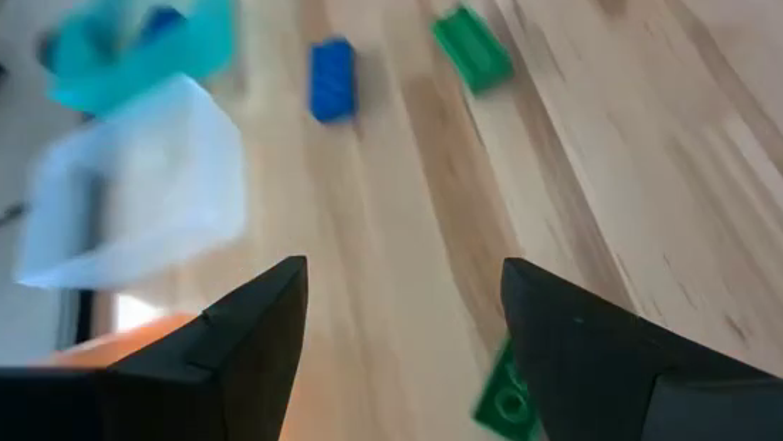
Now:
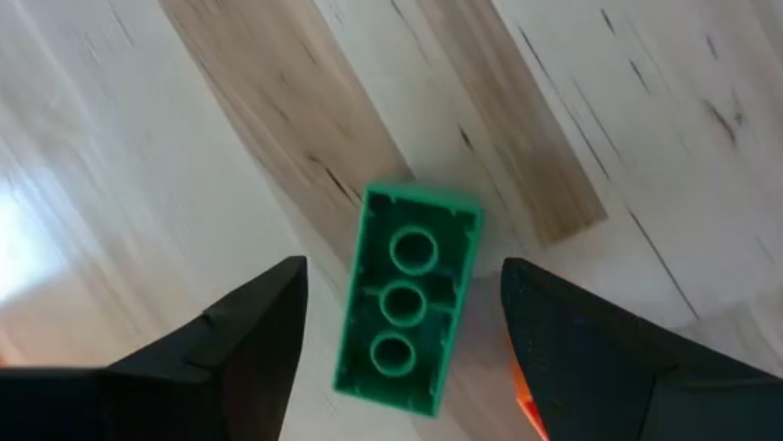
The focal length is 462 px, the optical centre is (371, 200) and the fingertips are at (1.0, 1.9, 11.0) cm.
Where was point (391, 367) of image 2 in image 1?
[509, 413]
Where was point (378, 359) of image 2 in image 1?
[502, 406]
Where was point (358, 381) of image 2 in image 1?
[490, 420]
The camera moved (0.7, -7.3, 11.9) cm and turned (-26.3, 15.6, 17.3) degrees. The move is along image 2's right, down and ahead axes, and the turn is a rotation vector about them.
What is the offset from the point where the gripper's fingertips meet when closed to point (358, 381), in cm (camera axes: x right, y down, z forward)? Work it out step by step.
Match in image 1: (490, 420)
Lens distortion: small
With the camera's turn undone = (490, 420) rotated by (26.3, -15.6, -17.3) degrees = (379, 170)
Parallax in y = 170 - 381 = -211 px
Pixels from centre = 170 - 200 = -30 px
Depth = (focal length · move down - pixels from centre · move ahead) / parallax = (462 · (-7.3) - (-30) · 11.9) / (-211) = (-3372.6 - (-357)) / (-211) = -3015.6 / (-211) = 14.3 cm
Right of the camera = (x - centre x) · depth / focal length = (358 - 371) · 14.3 / 462 = -0.4 cm
Down from the camera = (y - centre y) · depth / focal length = (381 - 200) · 14.3 / 462 = 5.6 cm
Offset = (right, down, depth) - fingertips = (-0.4, 5.6, 14.3) - (1.0, 1.9, 11.0) = (-1.4, 3.7, 3.3) cm
Would closing now pinch that exact spot? no
